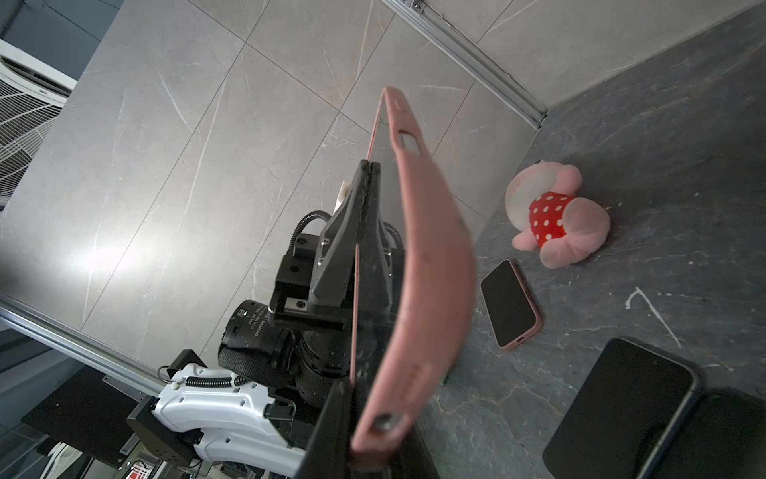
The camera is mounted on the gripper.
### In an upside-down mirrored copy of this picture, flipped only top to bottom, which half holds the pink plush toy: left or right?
right

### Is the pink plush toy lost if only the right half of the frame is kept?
no

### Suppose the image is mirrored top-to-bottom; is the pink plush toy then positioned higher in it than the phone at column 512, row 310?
no

